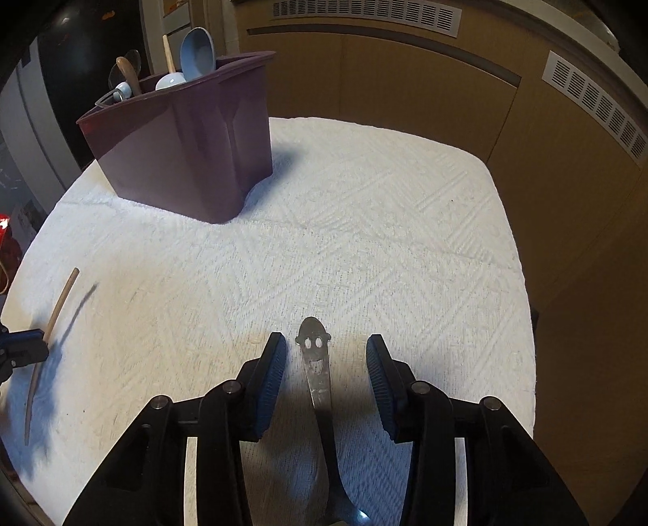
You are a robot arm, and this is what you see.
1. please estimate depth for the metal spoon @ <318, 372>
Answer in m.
~0.119 m.
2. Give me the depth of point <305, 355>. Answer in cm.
~12.4 cm.
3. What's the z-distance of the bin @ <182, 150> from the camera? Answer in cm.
~11.7 cm.
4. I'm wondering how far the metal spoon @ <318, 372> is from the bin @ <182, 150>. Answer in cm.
~14.7 cm.
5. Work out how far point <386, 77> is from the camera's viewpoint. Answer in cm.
~46.5 cm.
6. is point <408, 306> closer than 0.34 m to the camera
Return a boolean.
True
